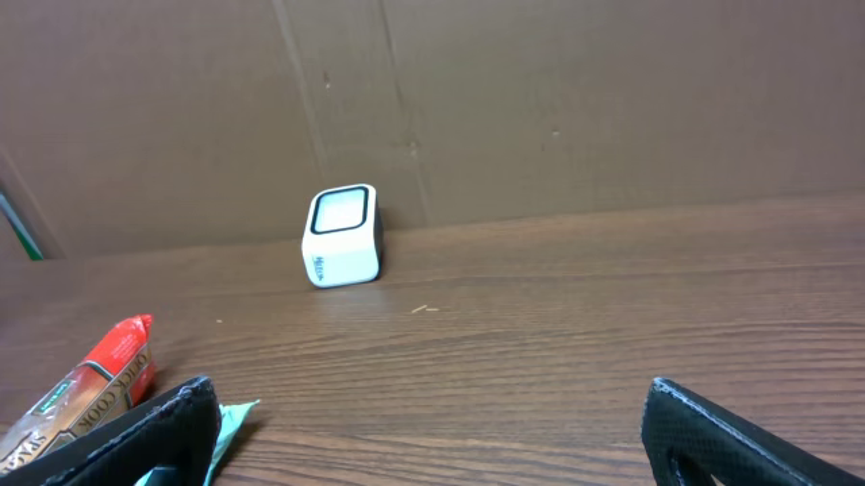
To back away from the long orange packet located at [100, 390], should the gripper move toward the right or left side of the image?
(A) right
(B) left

A

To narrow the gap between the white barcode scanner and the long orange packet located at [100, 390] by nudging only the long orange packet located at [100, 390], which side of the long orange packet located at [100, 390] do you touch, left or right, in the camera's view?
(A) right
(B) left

B

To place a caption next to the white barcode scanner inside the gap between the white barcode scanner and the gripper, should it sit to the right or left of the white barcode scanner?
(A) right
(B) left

A

